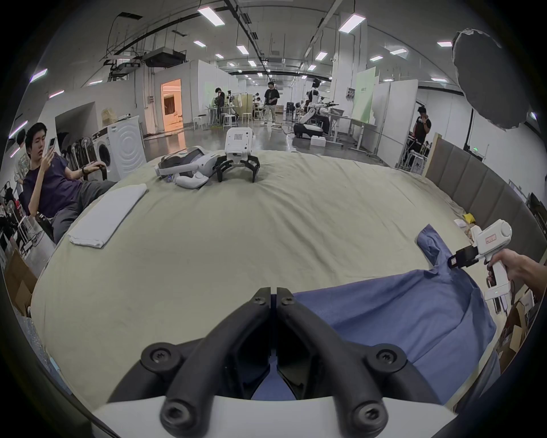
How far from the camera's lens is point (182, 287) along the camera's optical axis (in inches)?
9.15

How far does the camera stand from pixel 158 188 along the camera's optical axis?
49.0 centimetres

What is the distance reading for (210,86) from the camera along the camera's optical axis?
4.668 m

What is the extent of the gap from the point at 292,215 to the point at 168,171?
0.481 m

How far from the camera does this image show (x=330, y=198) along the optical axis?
487mm

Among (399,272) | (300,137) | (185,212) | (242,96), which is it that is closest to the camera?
(399,272)

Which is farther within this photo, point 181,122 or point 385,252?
point 181,122

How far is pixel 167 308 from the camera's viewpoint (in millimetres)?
197

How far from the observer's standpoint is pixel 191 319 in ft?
0.631

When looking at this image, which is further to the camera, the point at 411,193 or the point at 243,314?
the point at 411,193

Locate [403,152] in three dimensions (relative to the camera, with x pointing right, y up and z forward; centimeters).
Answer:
(212.0, 109.5, 193.9)

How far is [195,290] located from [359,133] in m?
4.243

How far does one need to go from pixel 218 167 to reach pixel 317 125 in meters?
3.891

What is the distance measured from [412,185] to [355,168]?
36.4 centimetres

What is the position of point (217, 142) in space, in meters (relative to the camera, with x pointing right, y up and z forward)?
(-1.216, 1.667, 3.095)

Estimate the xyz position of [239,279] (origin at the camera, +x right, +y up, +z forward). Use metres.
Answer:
(-0.058, -0.101, 0.258)

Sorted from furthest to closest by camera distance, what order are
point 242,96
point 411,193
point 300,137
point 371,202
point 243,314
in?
point 242,96 → point 300,137 → point 411,193 → point 371,202 → point 243,314

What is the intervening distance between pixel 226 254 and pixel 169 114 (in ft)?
25.112

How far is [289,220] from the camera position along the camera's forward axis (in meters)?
0.389

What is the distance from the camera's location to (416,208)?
0.486 m

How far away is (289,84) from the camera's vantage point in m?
4.976

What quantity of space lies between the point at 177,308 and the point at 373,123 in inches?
158.70
